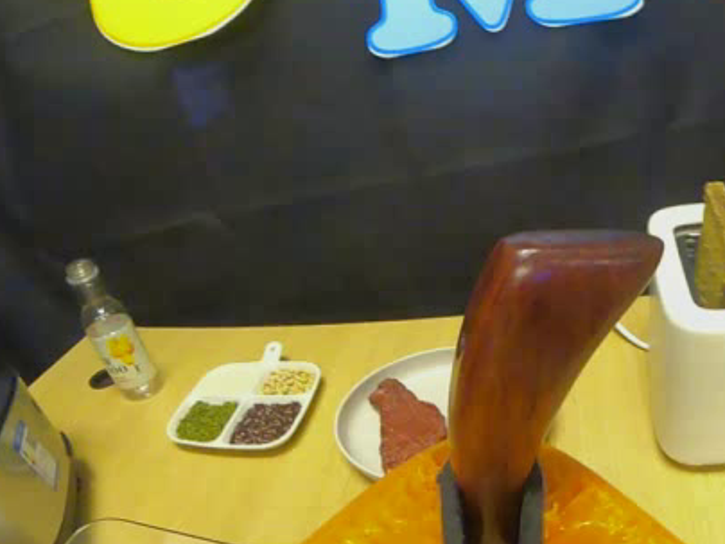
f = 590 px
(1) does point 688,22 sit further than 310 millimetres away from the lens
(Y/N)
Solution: Y.
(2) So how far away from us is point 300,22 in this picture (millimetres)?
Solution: 712 millimetres.
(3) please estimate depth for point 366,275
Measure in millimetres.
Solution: 849 millimetres.
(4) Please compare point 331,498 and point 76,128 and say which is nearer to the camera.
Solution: Point 331,498.
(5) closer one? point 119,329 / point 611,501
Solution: Point 611,501.
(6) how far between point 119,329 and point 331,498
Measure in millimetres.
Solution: 357 millimetres.
